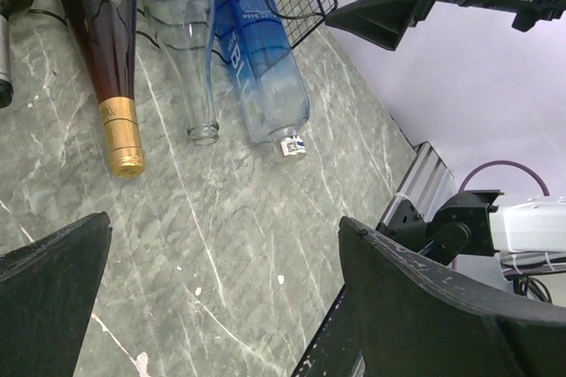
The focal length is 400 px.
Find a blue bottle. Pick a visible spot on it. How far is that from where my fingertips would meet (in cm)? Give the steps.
Where the fingertips would meet: at (223, 224), depth ~ 14.9 cm
Blue bottle: at (249, 27), depth ~ 45.3 cm
Ahead = object depth - fingertip depth = 45.3 - 14.9 = 30.4 cm
Right of the fingertips ~ 1.8 cm
Down from the fingertips ~ -18.9 cm
Straight-line distance = sqrt(ahead**2 + right**2 + down**2) = sqrt(30.4**2 + 1.8**2 + (-18.9)**2) = 35.8 cm
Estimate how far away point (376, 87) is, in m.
0.768
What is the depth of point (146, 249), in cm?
36.3
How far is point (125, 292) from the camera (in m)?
0.339
